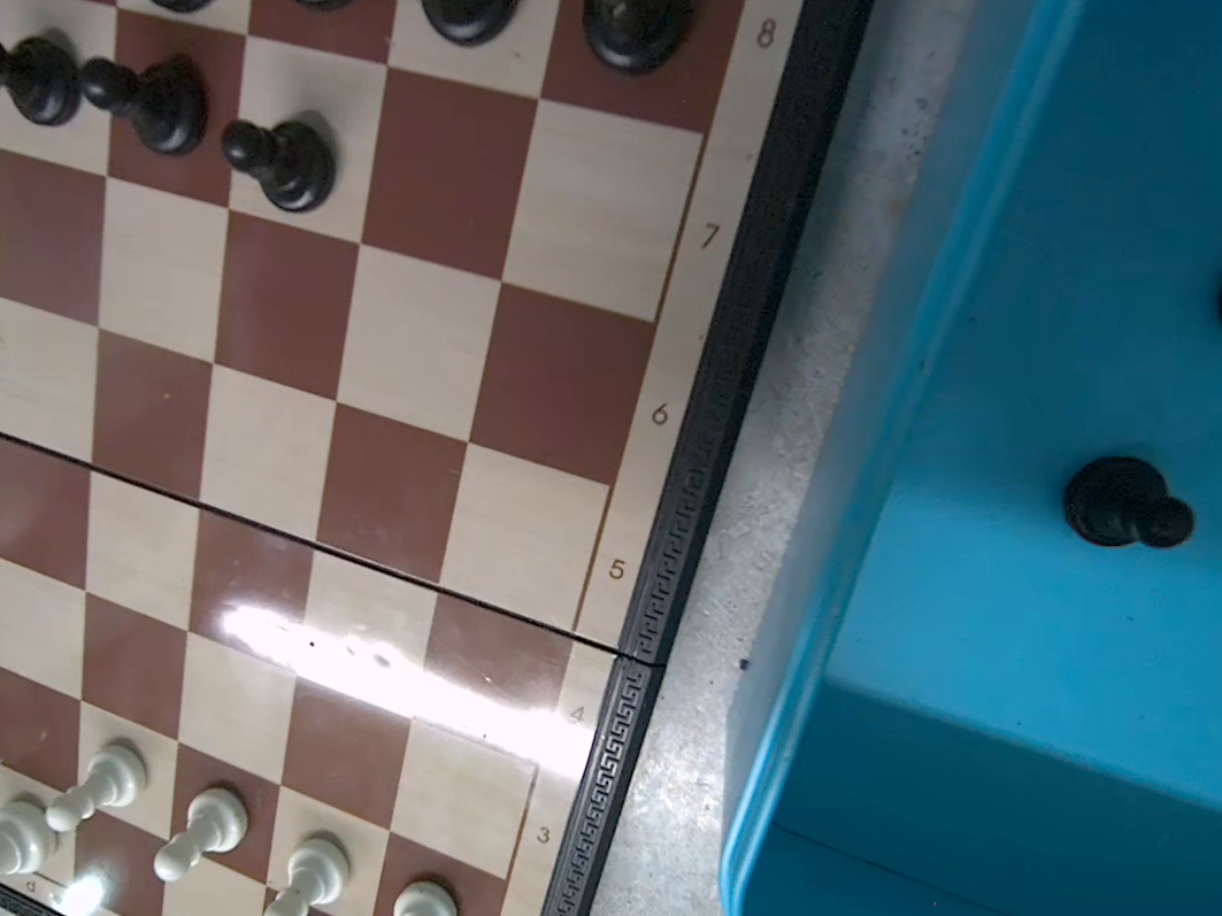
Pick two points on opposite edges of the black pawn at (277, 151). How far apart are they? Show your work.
True span ≈ 2.1 cm
Opposite edges: (244, 121), (325, 197)
Apparent span = √((325 - 244)² + (197 - 121)²) = 111 px
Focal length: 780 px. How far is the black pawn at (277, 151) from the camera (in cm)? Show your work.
Depth = focal length · true span / apparent span = 780 · 2.1 / 111 = 14.8 cm
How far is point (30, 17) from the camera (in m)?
0.17
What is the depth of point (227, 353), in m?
0.17
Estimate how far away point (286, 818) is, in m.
0.20
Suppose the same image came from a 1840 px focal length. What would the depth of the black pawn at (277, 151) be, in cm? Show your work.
Depth = focal length · true span / apparent span = 1840 · 2.1 / 111 = 34.8 cm
